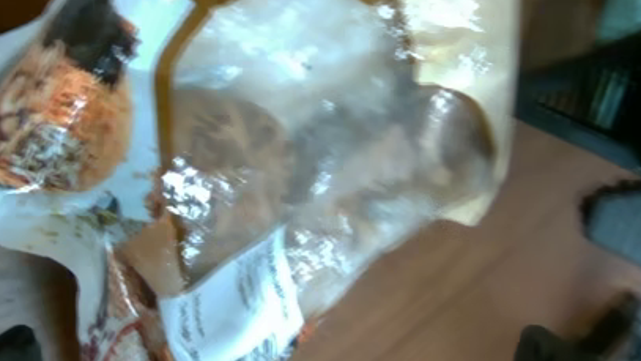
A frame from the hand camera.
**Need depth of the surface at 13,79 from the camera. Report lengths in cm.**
8 centimeters.

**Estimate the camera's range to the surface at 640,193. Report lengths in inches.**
5 inches.

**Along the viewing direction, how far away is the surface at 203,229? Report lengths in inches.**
4 inches.

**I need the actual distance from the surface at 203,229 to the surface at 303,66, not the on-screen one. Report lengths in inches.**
2 inches.

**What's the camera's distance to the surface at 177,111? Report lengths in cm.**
10 centimeters.

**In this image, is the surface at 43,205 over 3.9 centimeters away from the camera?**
Yes.

